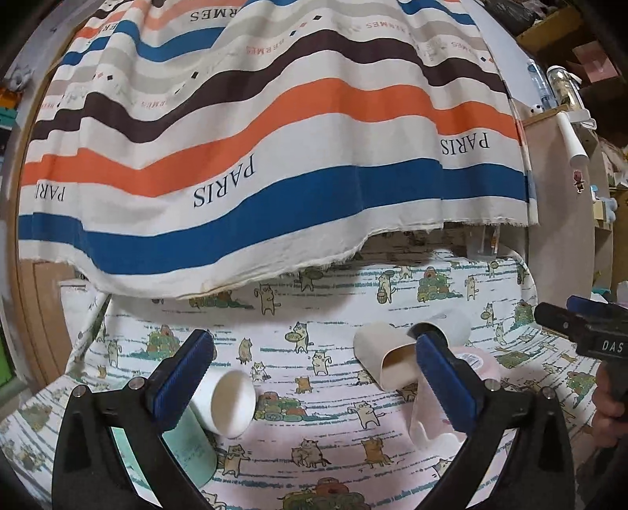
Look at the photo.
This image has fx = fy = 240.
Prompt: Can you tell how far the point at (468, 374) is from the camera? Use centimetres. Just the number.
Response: 6.8

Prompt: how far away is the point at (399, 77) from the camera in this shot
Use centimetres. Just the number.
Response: 30.8

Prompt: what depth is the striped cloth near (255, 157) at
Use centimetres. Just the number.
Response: 29.6

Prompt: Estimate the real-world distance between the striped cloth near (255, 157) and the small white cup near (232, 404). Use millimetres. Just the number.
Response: 313

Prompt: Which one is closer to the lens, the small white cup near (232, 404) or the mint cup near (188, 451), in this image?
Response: mint cup

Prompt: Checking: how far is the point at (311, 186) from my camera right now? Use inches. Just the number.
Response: 10.8

